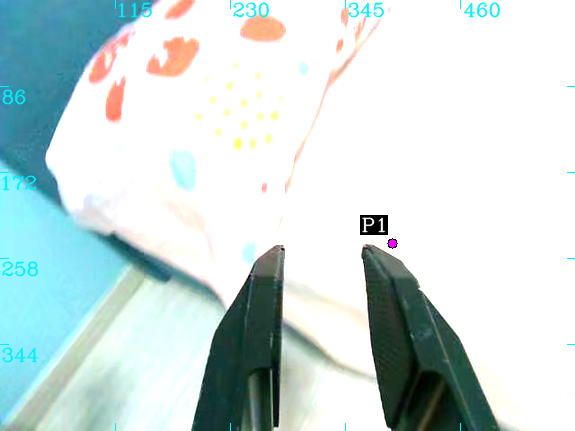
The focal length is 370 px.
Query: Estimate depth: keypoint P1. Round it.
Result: 14 inches
